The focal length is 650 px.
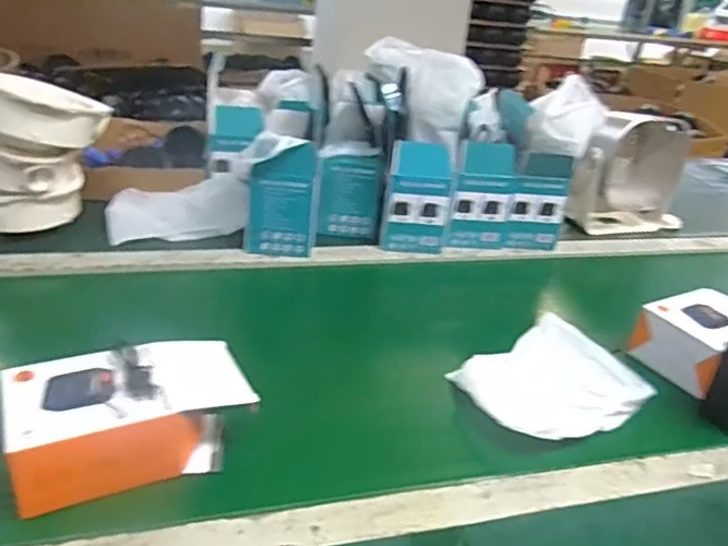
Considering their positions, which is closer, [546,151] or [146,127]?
[546,151]

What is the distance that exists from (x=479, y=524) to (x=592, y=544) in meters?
0.083

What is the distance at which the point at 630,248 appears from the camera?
102.9 centimetres

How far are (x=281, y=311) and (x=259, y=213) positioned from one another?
0.170m

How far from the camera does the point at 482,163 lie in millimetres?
889

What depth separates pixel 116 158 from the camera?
1.014 metres

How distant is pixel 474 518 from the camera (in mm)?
490

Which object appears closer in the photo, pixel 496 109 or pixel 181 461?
pixel 181 461

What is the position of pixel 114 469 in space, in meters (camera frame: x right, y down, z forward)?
(-0.182, 0.143, 0.479)

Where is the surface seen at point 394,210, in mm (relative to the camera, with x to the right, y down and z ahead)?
(42, -85, 883)

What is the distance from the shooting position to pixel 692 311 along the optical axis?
2.357 ft

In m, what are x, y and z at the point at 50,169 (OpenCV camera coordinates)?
(-0.376, -0.124, 0.792)

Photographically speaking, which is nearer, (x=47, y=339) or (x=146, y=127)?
(x=47, y=339)

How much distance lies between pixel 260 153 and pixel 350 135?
6.99 inches

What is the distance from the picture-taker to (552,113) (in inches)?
33.95

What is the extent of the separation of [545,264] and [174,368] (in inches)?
23.13

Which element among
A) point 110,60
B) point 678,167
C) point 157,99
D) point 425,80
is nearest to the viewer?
point 425,80

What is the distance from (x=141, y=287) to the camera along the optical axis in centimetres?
88.0

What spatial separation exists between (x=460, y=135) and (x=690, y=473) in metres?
0.501

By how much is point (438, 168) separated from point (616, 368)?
366mm

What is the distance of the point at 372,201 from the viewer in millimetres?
922

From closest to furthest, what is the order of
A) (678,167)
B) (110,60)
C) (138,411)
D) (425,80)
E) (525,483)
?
(138,411) < (525,483) < (425,80) < (678,167) < (110,60)

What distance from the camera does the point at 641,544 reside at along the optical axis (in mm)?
479
